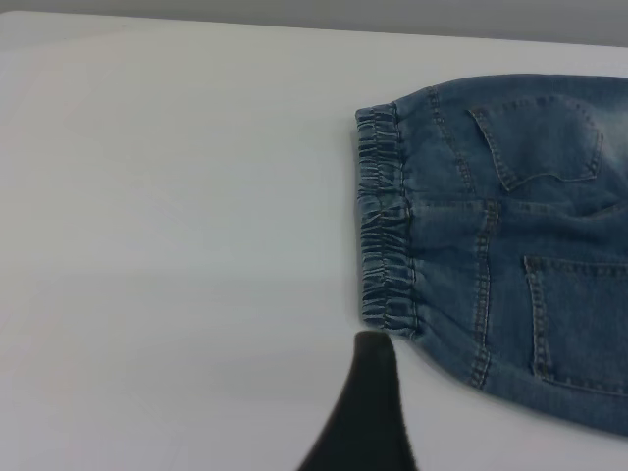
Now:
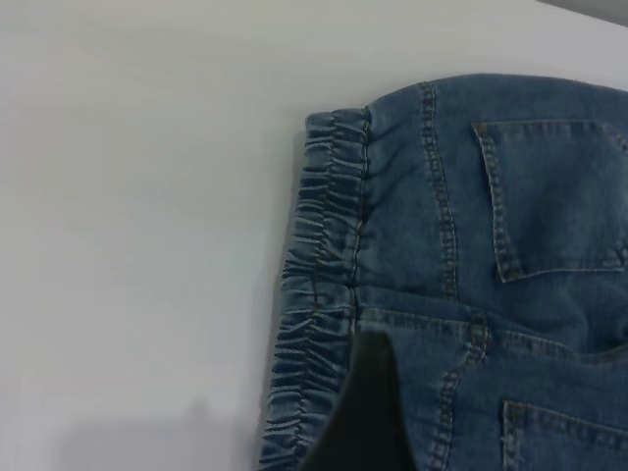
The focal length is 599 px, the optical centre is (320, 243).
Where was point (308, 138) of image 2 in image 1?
[359, 122]
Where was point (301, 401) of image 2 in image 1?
[383, 259]
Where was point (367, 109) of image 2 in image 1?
[393, 102]
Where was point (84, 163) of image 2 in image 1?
[223, 157]
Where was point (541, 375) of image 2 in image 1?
[545, 236]
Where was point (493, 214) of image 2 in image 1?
[492, 154]
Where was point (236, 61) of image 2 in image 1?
[304, 94]
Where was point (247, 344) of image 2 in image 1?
[342, 239]
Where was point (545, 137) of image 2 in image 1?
[519, 108]
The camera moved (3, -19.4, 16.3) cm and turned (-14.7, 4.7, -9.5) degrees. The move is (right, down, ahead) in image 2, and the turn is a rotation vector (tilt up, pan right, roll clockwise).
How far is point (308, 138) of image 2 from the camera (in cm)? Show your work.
Same point in image 1: (359, 122)
Lens distortion: small
With the camera's turn undone = (359, 122) rotated by (14.7, -4.7, 9.5) degrees = (346, -44)
Disparity in y = -44 − 138 = -182 px
Pixels from centre = -44 − 243 = -287 px
Depth = (focal length × move down − pixels from centre × move ahead) ÷ disparity = (599 × (-19.4) − (-287) × 16.3) ÷ (-182) = (-11620.6 − (-4678.1)) ÷ (-182) = -6942.5 ÷ (-182) = 38.1 cm
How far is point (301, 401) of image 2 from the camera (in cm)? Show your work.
Same point in image 1: (383, 259)
Lens distortion: small
With the camera's turn undone = (383, 259) rotated by (14.7, -4.7, 9.5) degrees = (344, 110)
Disparity in y = 110 − 401 = -291 px
Pixels from centre = 110 − 243 = -133 px
Depth = (focal length × move down − pixels from centre × move ahead) ÷ disparity = (599 × (-19.4) − (-133) × 16.3) ÷ (-291) = (-11620.6 − (-2167.9)) ÷ (-291) = -9452.7 ÷ (-291) = 32.5 cm
